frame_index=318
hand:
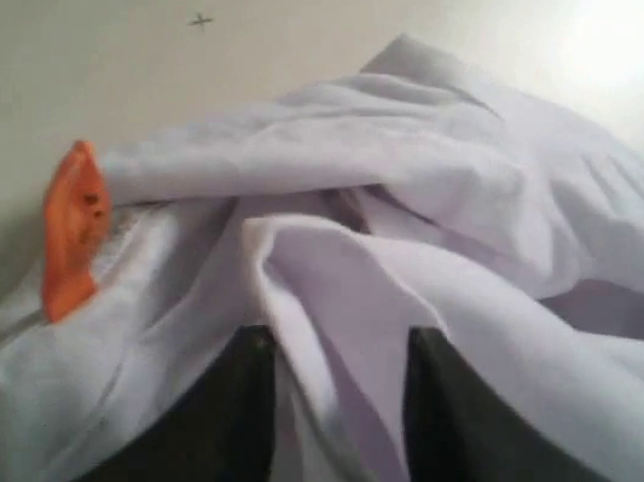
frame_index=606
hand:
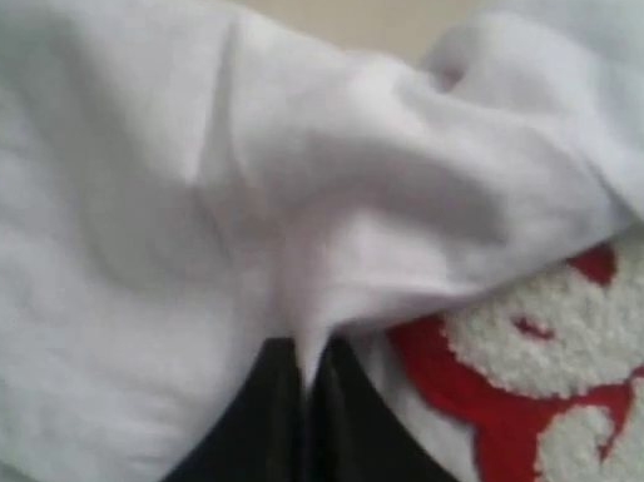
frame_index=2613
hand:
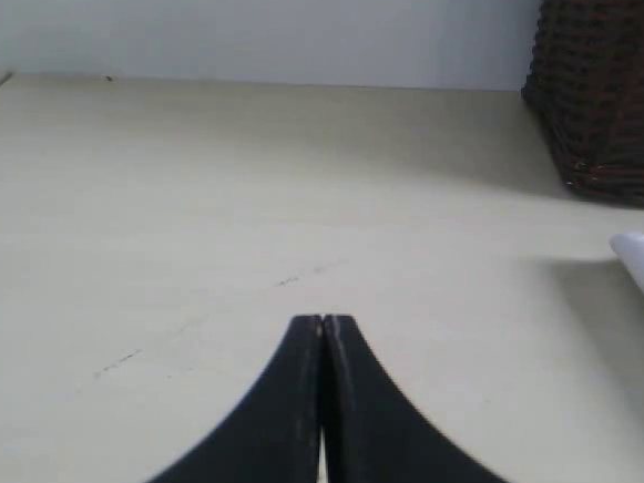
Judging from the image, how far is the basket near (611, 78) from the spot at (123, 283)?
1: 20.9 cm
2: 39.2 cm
2
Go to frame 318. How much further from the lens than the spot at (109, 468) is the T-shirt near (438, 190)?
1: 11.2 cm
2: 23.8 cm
1
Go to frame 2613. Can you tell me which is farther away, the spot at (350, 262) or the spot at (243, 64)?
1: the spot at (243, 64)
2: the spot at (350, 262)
1
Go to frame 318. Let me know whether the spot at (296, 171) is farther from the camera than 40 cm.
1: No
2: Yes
1
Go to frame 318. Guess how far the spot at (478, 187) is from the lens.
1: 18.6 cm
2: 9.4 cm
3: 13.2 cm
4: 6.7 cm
1
